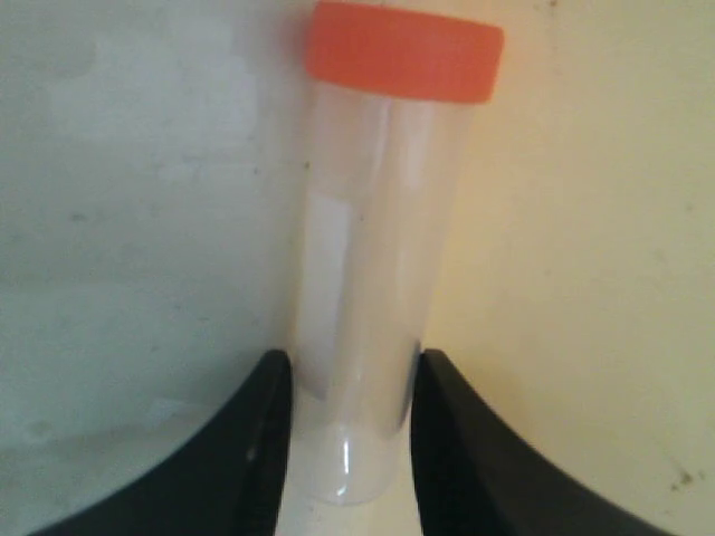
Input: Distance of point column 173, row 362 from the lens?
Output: 0.116 m
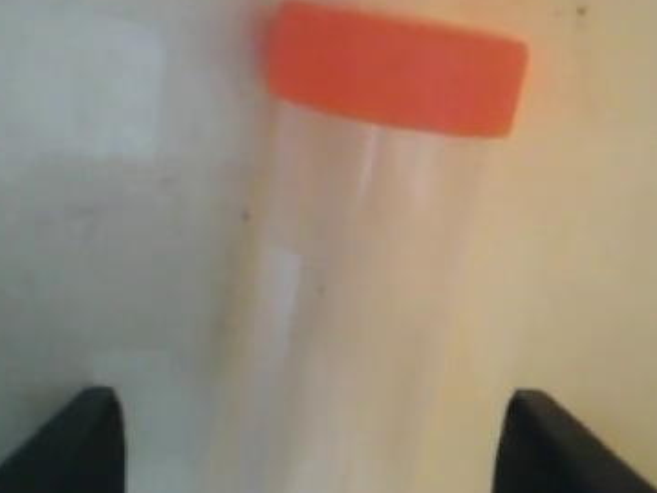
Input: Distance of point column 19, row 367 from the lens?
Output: 0.122 m
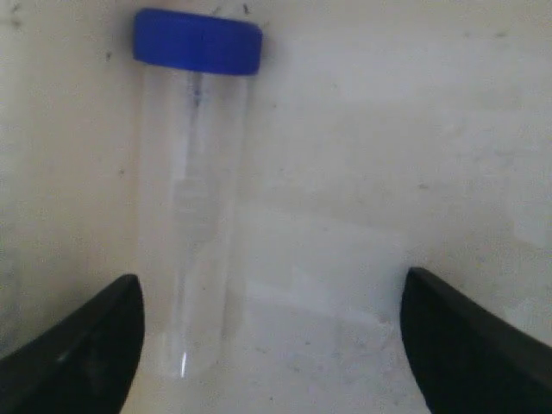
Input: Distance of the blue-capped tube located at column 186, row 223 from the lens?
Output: 0.143 m
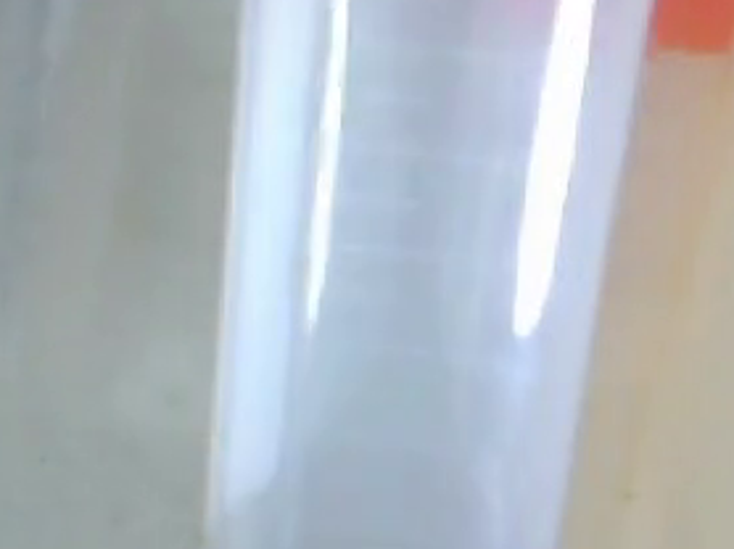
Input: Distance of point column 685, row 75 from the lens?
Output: 0.220 m
